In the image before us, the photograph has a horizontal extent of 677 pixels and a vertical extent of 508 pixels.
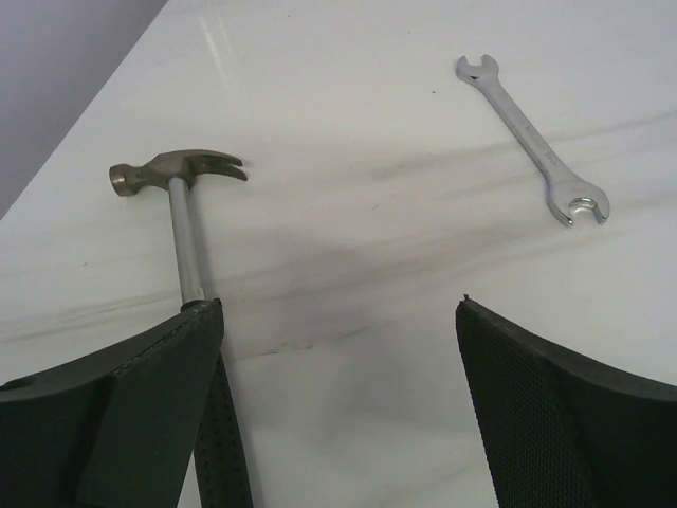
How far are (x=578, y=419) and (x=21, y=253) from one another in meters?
0.296

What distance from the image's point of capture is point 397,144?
0.899 ft

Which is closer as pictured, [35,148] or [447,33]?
[35,148]

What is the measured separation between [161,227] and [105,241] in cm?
3.5

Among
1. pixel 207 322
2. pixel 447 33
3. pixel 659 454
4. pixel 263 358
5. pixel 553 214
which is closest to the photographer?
pixel 659 454

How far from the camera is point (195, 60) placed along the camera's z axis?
1.092 ft

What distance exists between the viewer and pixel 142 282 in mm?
234

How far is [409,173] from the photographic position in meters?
0.261

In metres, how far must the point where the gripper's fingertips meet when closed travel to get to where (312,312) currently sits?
0.070

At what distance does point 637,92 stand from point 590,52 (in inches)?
1.92

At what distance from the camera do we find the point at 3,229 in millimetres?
260

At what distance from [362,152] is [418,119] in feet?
0.160

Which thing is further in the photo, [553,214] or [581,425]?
[553,214]

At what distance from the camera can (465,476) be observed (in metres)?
0.176

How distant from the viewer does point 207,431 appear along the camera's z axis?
0.587 ft

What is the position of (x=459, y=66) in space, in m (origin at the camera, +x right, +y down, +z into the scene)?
(0.090, -0.142, 0.307)

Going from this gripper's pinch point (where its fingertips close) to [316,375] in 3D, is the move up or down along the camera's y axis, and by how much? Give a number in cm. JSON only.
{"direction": "down", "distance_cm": 4.0}

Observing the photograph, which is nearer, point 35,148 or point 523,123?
point 523,123

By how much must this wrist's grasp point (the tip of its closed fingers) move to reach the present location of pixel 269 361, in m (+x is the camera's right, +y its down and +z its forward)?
(-0.029, 0.035, 0.057)

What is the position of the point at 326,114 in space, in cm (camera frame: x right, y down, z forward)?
(-0.9, -10.0, 29.2)

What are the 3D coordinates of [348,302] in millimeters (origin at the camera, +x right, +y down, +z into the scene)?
(5, 25, 221)

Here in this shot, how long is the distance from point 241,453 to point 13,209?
225 millimetres

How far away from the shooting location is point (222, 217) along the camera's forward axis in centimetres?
25.3

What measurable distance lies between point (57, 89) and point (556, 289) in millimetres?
386

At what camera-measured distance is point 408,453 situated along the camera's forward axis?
18.2cm

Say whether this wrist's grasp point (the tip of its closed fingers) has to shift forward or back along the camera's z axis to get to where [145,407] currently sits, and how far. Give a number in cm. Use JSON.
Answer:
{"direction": "back", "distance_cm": 5.4}

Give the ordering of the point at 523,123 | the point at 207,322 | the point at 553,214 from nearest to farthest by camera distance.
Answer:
the point at 207,322 → the point at 553,214 → the point at 523,123
